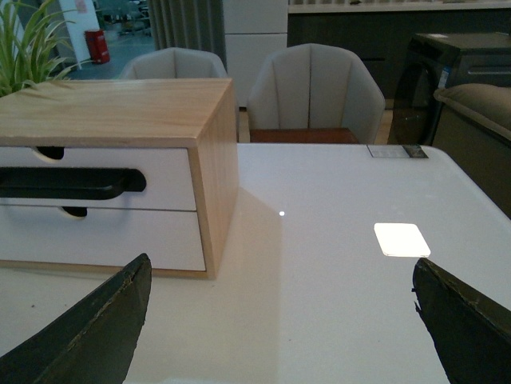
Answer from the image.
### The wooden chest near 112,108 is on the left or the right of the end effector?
left

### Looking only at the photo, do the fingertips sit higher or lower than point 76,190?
lower

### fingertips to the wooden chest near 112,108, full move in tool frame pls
20.1 centimetres to the left, 4.2 centimetres down, 35.0 centimetres forward

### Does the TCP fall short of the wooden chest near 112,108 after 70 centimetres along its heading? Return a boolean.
false

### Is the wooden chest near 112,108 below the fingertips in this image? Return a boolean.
false

